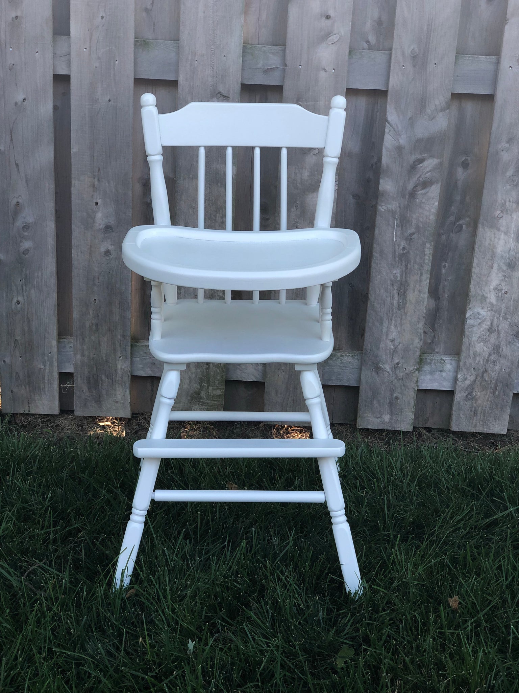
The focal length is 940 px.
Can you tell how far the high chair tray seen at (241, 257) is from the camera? It's roughly 178.6 centimeters from the lens.
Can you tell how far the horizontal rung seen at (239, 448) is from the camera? It's roughly 183.6 centimeters from the lens.
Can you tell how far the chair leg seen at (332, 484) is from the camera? It's roughly 186.6 centimeters from the lens.
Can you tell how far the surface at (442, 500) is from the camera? It's roughly 221.1 centimeters from the lens.
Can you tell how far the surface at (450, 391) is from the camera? It's roughly 260.2 centimeters from the lens.
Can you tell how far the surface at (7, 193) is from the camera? It's roughly 242.4 centimeters from the lens.
